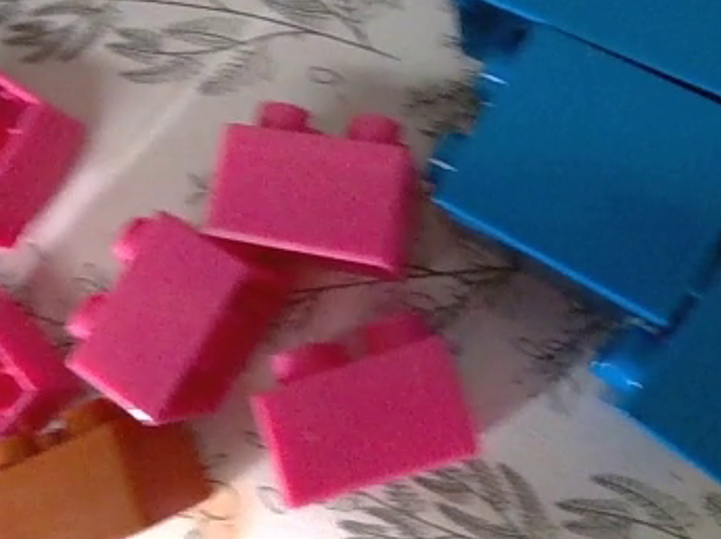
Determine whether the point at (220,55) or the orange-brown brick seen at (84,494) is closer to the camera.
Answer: the orange-brown brick seen at (84,494)
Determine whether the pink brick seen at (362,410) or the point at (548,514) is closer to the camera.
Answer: the pink brick seen at (362,410)
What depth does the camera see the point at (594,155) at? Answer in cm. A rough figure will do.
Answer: 12 centimetres
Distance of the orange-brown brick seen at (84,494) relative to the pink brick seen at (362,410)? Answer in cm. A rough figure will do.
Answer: 5 centimetres
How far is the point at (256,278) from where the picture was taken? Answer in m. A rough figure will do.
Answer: 0.14 metres
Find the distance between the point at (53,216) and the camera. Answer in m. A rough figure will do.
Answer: 0.17 metres
